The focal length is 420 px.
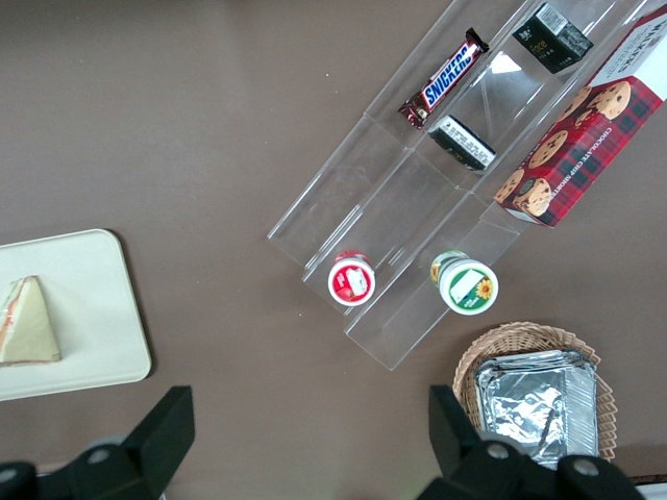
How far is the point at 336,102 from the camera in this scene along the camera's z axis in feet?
1.947

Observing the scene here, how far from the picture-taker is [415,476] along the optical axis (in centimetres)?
69.7

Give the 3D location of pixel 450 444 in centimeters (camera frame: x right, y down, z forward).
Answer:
(3.0, 5.4, 11.4)

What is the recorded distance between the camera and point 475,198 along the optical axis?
578 millimetres

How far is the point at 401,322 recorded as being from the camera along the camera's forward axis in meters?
0.608

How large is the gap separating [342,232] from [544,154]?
0.957 ft

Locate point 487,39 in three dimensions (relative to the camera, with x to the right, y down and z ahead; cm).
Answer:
(19.8, -27.9, 55.9)

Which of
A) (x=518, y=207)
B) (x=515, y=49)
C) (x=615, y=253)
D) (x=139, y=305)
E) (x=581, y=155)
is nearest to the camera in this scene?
(x=581, y=155)

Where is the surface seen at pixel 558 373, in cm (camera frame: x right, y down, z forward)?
(31.3, 18.2, 59.8)

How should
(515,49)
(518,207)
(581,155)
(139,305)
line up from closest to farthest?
(581,155) → (518,207) → (515,49) → (139,305)

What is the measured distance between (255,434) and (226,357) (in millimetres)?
143

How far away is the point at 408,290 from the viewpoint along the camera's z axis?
0.623m

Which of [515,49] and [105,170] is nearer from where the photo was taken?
[515,49]

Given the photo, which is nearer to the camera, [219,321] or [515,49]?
[515,49]

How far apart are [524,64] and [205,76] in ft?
1.454

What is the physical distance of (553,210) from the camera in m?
0.397

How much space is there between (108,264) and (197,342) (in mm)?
183

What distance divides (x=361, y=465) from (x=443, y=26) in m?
0.684

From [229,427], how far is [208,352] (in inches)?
5.33

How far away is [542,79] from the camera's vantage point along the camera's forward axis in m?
0.567

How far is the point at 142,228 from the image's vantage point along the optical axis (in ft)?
2.095

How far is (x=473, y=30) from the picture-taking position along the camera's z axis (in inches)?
19.67

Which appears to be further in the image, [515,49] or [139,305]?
[139,305]
